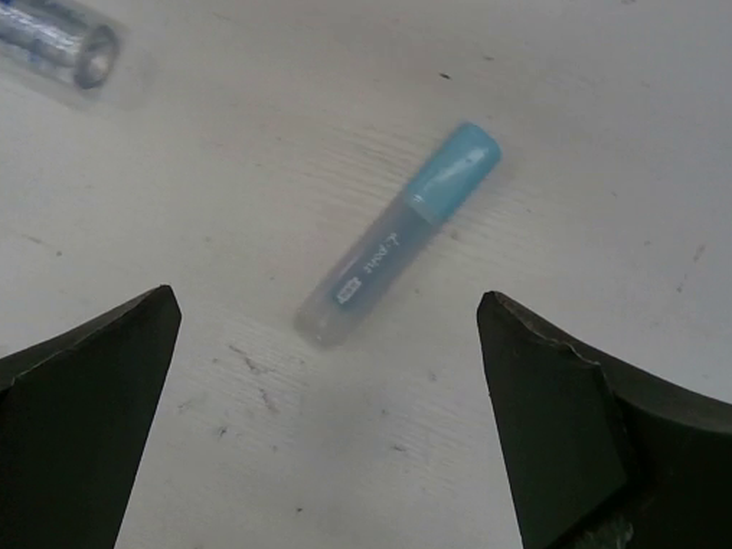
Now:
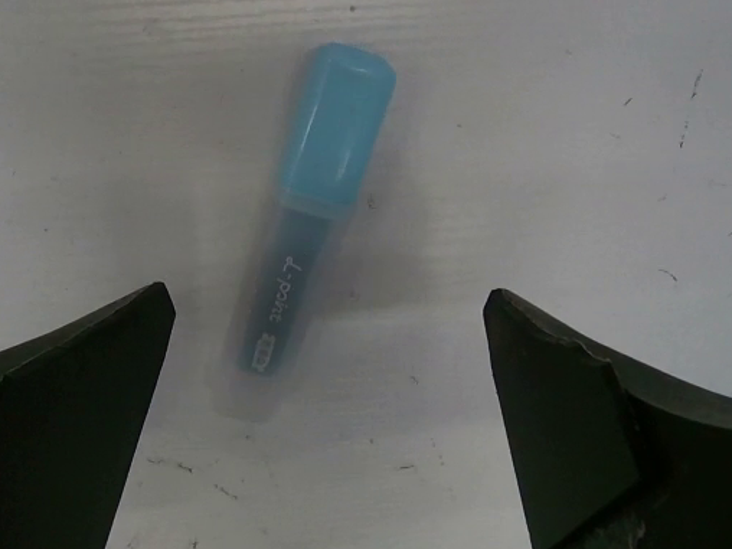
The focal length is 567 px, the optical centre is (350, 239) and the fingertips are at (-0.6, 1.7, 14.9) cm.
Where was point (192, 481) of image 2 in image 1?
[248, 378]
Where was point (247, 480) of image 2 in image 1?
[284, 395]
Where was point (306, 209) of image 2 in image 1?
[418, 210]
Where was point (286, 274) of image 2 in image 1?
[387, 243]
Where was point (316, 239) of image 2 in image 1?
[415, 231]
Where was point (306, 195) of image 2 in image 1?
[422, 199]
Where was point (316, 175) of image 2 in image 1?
[433, 190]
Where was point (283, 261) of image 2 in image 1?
[389, 234]
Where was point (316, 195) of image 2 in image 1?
[428, 205]
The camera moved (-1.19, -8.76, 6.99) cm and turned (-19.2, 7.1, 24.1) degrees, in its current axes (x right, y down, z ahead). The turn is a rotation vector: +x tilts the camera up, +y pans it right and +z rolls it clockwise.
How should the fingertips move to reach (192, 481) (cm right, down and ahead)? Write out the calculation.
In image 1: (248, 378)
Lens distortion: small
Without the rotation = (248, 378) rotated by (19.2, -7.1, -24.1) degrees = (206, 235)
Shift in y = 235 - 481 = -246 px
Pixels from centre = 235 - 239 = -4 px
Depth = (focal length × move down - pixels from centre × move ahead) / shift = (567 × (-8.76) - (-4) × 6.99) / (-246) = (-4966.92 - (-27.96)) / (-246) = -4938.96 / (-246) = 20.1 cm
Right of the camera ≈ -5.7 cm
Down from the camera ≈ 8.7 cm
From the fingertips = (right, down, depth) - fingertips = (-5.7, 8.7, 20.1) - (-0.6, 1.7, 14.9) = (-5.1, 7.0, 5.2) cm
Between the fingers? no
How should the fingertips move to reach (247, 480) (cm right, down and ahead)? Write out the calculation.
In image 1: (284, 395)
Lens distortion: small
Without the rotation = (284, 395) rotated by (19.2, -7.1, -24.1) degrees = (246, 235)
Shift in y = 235 - 480 = -245 px
Pixels from centre = 235 - 239 = -4 px
Depth = (focal length × move down - pixels from centre × move ahead) / shift = (567 × (-8.76) - (-4) × 6.99) / (-245) = (-4966.92 - (-27.96)) / (-245) = -4938.96 / (-245) = 20.2 cm
Right of the camera = (x - centre x) × depth / focal length = (247 - 350) × 20.2 / 567 = -3.7 cm
Down from the camera = (y - centre y) × depth / focal length = (480 - 239) × 20.2 / 567 = 8.6 cm
From the fingertips = (right, down, depth) - fingertips = (-3.7, 8.6, 20.2) - (-0.6, 1.7, 14.9) = (-3.1, 6.9, 5.3) cm
Between the fingers? no
